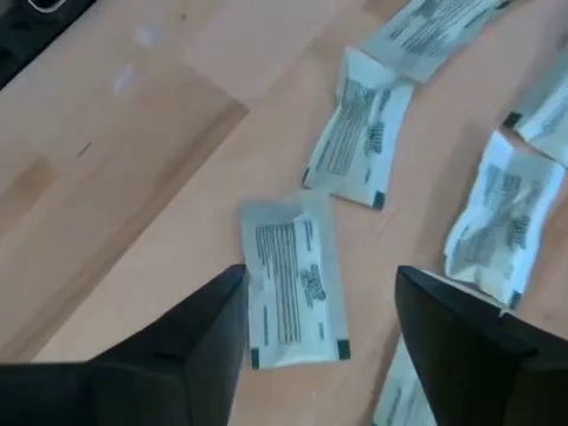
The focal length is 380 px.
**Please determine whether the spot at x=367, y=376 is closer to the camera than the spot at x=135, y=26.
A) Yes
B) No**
A) Yes

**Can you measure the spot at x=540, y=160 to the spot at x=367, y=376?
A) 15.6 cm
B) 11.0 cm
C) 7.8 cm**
B) 11.0 cm

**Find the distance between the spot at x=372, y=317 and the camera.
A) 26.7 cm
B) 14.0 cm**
B) 14.0 cm

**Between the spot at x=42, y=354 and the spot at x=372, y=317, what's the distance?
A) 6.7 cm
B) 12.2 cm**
B) 12.2 cm

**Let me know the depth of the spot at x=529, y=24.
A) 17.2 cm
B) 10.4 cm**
A) 17.2 cm

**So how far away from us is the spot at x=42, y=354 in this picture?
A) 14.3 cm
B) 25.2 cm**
A) 14.3 cm

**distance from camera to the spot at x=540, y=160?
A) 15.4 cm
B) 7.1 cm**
A) 15.4 cm

